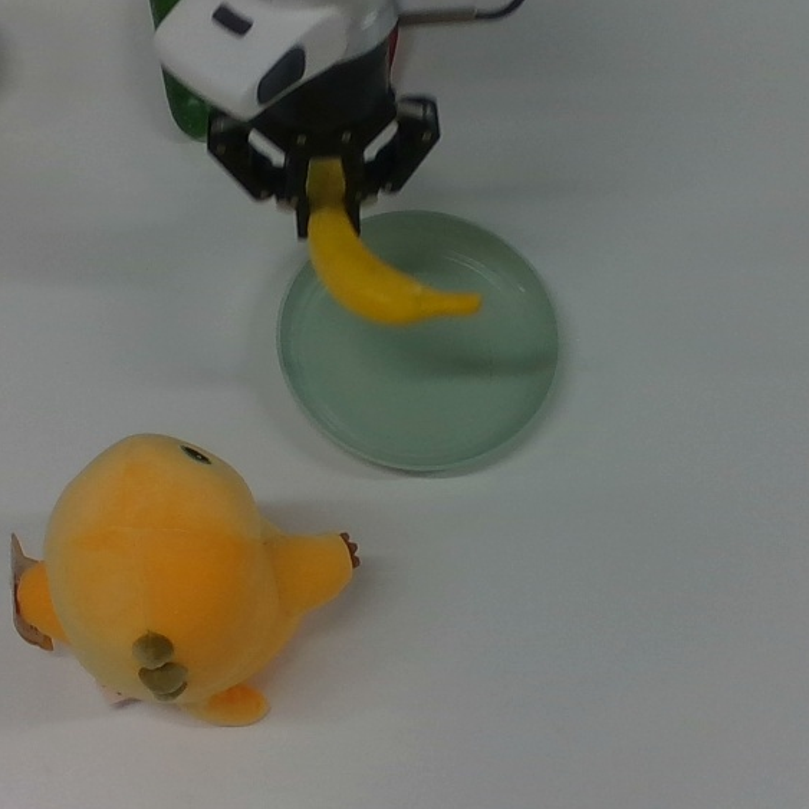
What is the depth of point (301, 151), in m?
0.724
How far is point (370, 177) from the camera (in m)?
0.767
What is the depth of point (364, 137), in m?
0.728
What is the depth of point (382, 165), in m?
0.768
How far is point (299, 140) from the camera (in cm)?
71.6
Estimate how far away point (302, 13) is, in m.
0.603
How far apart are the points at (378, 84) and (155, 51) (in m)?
0.125
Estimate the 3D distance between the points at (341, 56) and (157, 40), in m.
0.090
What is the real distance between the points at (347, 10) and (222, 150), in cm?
14.7
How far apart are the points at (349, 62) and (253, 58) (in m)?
0.070
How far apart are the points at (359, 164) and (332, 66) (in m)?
0.096
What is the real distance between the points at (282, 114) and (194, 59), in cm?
8.4
